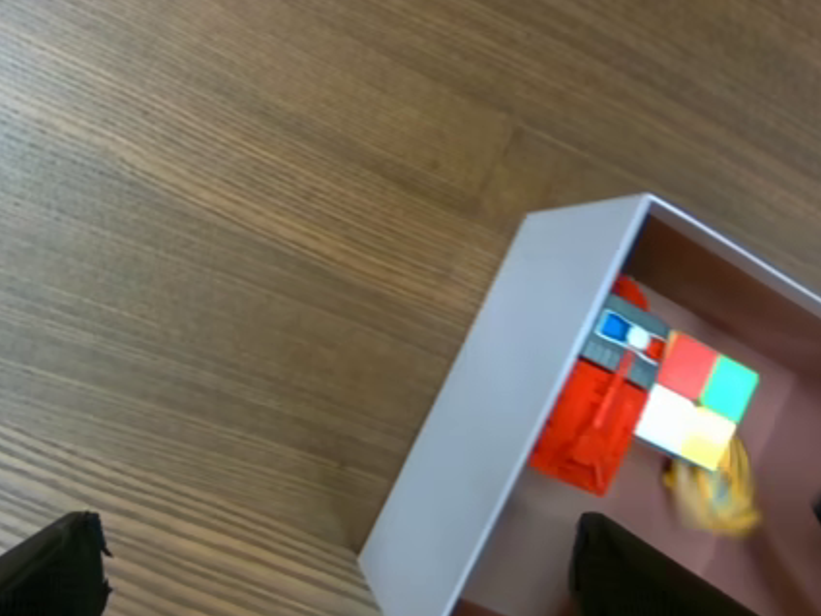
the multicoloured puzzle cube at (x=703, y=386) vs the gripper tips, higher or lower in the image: higher
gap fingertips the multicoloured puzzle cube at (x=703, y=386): 23.9 cm
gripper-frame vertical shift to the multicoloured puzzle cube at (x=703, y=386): down: 7.4 cm
